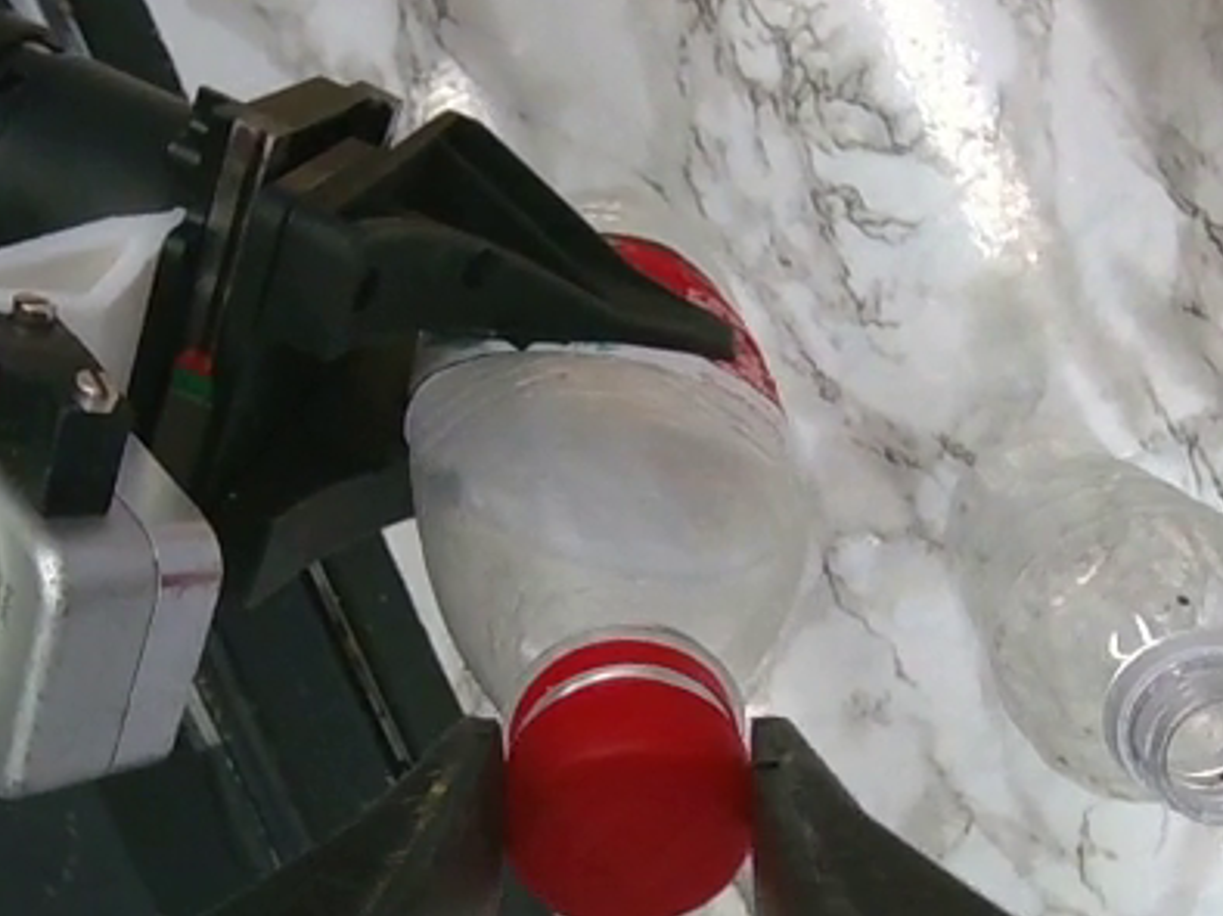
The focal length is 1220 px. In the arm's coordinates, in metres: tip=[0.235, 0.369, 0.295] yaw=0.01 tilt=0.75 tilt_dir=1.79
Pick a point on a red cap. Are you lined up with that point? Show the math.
Red cap: at (625, 762)
Where the gripper would land if lowered vertically: (628, 742)
Error right in the picture ≈ 0.001 m
Error up in the picture ≈ 0.000 m
Picture right, in the arm's axes = (cos(yaw), sin(yaw)) = (cos(0.01), sin(0.01)) = (1.000, 0.010)
Picture up, in the arm's axes = (-sin(yaw), cos(yaw)) = (-0.010, 1.000)
Move = error right × picture right + error up × picture up = 0.001 × (1.000, 0.010) + 0.000 × (-0.010, 1.000) = (0.001, 0.000) m
Target = tip + move = (0.235, 0.369) + (0.001, 0.000) = (0.236, 0.369) m
Distance to move = √(0.001² + 0.000²) = 0.001 m
Lined up (within 0.02 m)? 0.001 < 0.02, so yes
